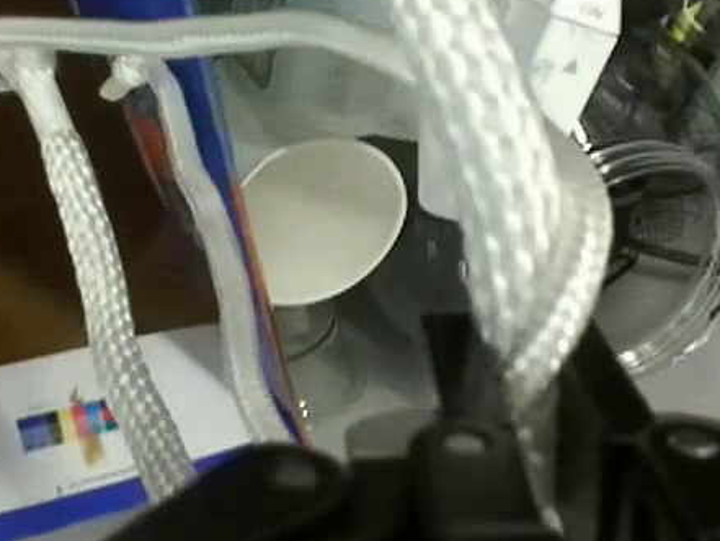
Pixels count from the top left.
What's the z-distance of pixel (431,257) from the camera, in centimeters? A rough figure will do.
61 centimeters.
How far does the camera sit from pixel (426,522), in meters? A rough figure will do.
0.11 meters.
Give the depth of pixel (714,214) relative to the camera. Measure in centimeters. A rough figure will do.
58 centimeters.
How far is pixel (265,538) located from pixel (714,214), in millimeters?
504 millimeters.
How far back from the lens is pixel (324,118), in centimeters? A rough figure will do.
49 centimeters.
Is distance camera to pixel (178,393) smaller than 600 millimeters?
Yes.
